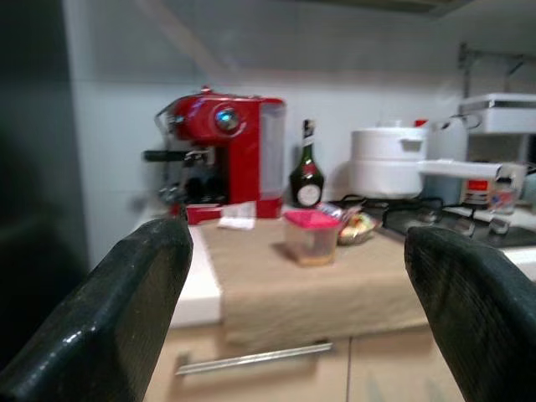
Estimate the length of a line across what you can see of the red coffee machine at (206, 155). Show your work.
Actual size ≈ 32.2 cm
Endpoints: (144, 154), (282, 158)
Size in pixels = √((282 - 144)² + (158 - 154)²) = 138 px
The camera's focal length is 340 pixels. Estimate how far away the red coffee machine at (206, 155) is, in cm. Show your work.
Distance = focal length · actual size / size in pixels = 340 · 32.2 / 138 = 79.3 cm
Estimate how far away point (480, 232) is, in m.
0.64
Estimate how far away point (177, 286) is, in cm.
9.1
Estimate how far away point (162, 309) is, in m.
0.08
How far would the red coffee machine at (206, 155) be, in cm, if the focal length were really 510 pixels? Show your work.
Distance = focal length · actual size / size in pixels = 510 · 32.2 / 138 = 119.0 cm
